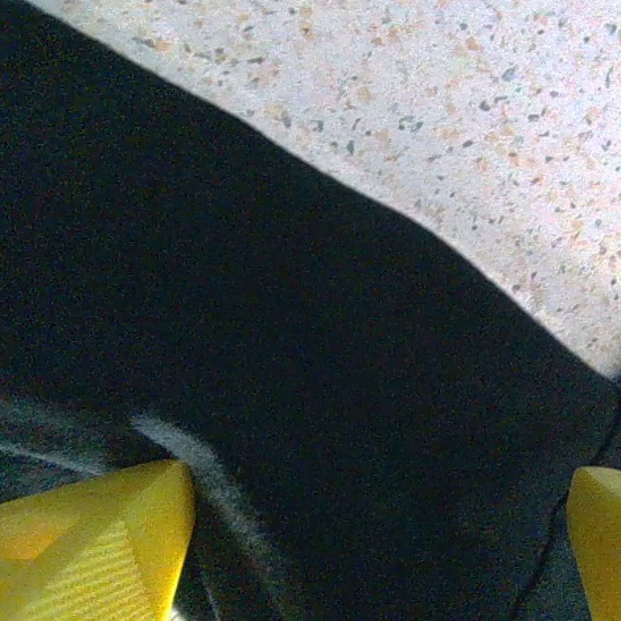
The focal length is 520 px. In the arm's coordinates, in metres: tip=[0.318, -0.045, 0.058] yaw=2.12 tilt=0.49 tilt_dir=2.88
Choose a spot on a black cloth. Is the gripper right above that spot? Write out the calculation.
Black cloth: pixel (282, 357)
Spot straight below the gripper: (324, 419)
Error right in the image ≈ -0.010 m
Error up in the image ≈ 0.017 m
Image right, in the arm's axes = (cos(yaw), sin(yaw)) = (cos(2.12), sin(2.12)) = (-0.522, 0.853)
Image up, in the arm's axes = (-sin(yaw), cos(yaw)) = (-0.853, -0.522)
Move = error right * image right + error up * image up = -0.010 * (-0.522, 0.853) + 0.017 * (-0.853, -0.522) = (-0.009, -0.017) m
Target = tip + move = (0.318, -0.045) + (-0.009, -0.017) = (0.309, -0.062) m
Distance to move = sqrt((-0.009)^2 + (-0.017)^2) = 0.019 m
Lined up (within 0.02 m)? 0.019 < 0.02, so yes
